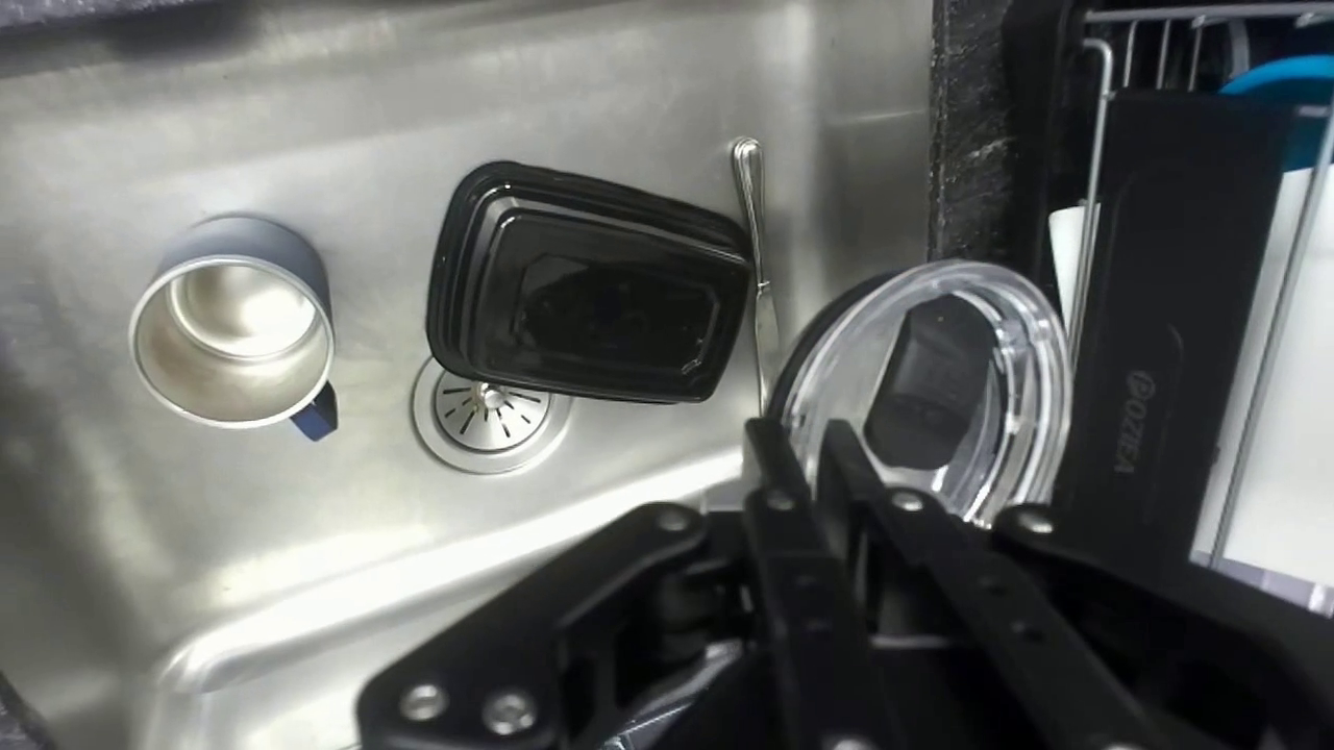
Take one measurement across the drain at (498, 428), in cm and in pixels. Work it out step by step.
Actual size ≈ 10.9 cm
Opposite edges: (413, 405), (554, 443)
Size in pixels = √((554 - 413)² + (443 - 405)²) = 146 px
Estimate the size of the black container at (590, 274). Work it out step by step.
Actual size ≈ 21.4 cm
Opposite edges: (434, 259), (742, 318)
Size in pixels = √((742 - 434)² + (318 - 259)²) = 314 px
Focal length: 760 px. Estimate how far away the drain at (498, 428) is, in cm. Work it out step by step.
Distance = focal length · actual size / size in pixels = 760 · 10.9 / 146 = 56.7 cm
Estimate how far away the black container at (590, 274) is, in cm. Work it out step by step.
Distance = focal length · actual size / size in pixels = 760 · 21.4 / 314 = 51.8 cm
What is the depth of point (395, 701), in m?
0.083
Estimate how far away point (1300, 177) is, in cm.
30.9
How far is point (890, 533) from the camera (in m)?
0.122
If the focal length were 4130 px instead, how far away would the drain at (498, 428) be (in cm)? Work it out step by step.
Distance = focal length · actual size / size in pixels = 4130 · 10.9 / 146 = 308.3 cm
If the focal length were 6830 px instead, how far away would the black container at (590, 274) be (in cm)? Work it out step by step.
Distance = focal length · actual size / size in pixels = 6830 · 21.4 / 314 = 465.5 cm
